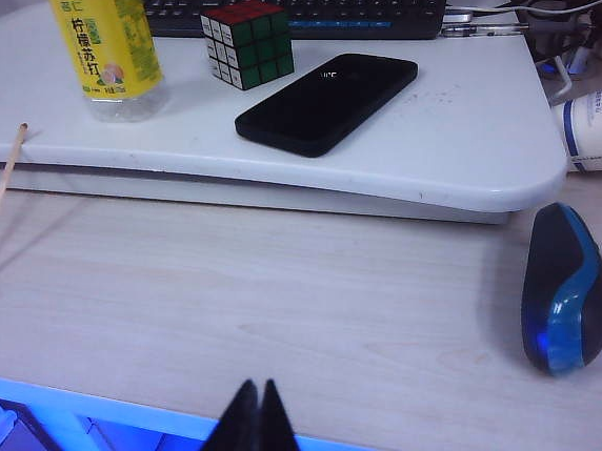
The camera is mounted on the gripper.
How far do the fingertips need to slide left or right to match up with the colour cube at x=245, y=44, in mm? Left: 51mm.
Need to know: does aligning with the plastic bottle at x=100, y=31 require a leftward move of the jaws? Yes.
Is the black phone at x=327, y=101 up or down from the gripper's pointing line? Down.
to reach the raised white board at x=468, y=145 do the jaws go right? Yes.
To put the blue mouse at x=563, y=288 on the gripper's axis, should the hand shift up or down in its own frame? Down.
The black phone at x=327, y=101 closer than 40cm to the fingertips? Yes.
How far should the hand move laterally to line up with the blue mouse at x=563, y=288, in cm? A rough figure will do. Right: 13cm.
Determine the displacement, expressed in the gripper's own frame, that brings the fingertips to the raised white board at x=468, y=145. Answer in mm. Right: 112mm, down: 57mm and forward: 232mm.
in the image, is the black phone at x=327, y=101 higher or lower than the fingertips Higher.
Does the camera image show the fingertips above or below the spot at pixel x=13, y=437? Above.
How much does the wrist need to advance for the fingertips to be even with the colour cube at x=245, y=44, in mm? 357mm.
